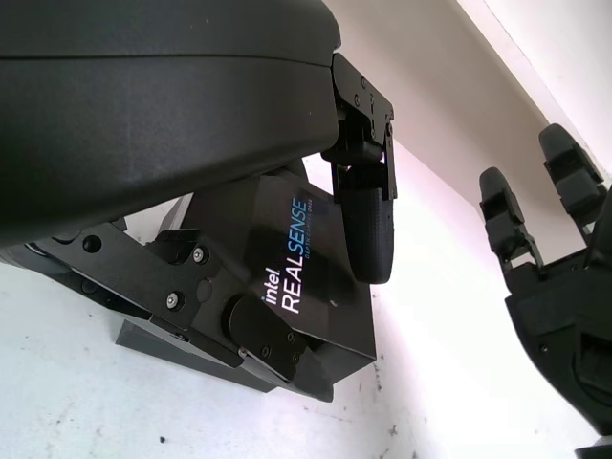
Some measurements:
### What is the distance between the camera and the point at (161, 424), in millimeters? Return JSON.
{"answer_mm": 164}

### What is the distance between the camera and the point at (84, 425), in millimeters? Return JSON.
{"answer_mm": 146}

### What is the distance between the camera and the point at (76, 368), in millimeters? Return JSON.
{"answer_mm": 154}

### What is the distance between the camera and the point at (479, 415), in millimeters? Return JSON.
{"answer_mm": 344}

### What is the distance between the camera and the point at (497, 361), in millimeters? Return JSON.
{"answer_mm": 424}

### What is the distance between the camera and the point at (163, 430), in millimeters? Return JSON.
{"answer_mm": 163}

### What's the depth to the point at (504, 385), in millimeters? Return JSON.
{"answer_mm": 406}

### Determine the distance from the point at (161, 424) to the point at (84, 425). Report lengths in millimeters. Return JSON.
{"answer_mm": 31}

